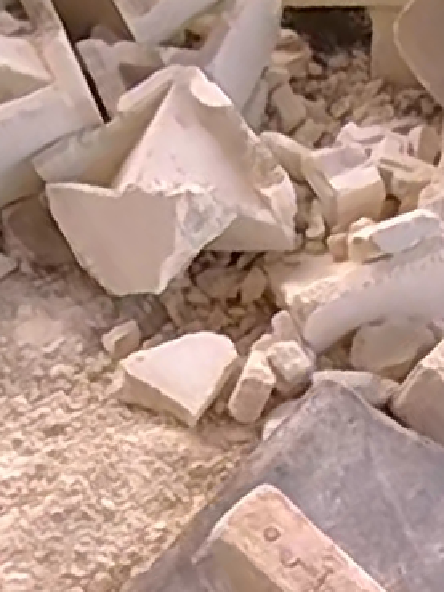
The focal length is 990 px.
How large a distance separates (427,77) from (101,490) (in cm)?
43.5

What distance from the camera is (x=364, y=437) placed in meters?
0.70

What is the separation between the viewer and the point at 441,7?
2.603 feet

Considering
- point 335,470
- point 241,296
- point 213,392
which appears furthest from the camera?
point 241,296

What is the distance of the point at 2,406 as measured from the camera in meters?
0.79

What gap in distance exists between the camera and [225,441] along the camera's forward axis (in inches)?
29.64

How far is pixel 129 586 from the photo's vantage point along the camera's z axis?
0.66 meters

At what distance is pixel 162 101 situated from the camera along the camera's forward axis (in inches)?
33.74

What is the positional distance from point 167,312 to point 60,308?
8.9 cm

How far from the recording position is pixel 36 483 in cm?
70.7

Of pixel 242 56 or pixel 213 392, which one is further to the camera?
pixel 242 56

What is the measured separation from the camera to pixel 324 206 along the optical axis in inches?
33.97

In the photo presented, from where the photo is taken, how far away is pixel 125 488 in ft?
2.33

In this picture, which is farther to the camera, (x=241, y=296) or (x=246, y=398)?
(x=241, y=296)

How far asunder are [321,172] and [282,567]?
416 millimetres

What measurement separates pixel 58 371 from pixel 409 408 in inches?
11.09

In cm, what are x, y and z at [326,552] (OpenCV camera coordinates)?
(5.7, 14.1, 53.1)

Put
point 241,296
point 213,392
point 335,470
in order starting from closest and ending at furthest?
point 335,470 → point 213,392 → point 241,296

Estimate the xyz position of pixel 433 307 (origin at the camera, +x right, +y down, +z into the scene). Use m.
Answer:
(0.172, 0.009, 0.796)

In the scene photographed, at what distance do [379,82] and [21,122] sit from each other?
0.36m

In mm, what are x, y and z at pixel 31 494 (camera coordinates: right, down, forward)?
(-132, 139, 700)

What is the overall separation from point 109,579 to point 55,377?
194 millimetres
